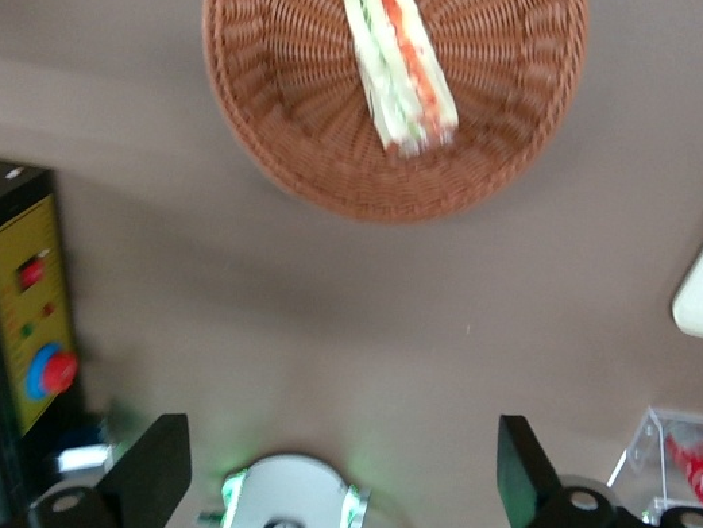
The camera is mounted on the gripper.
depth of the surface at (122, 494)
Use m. 0.12 m
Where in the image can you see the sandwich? (400, 57)
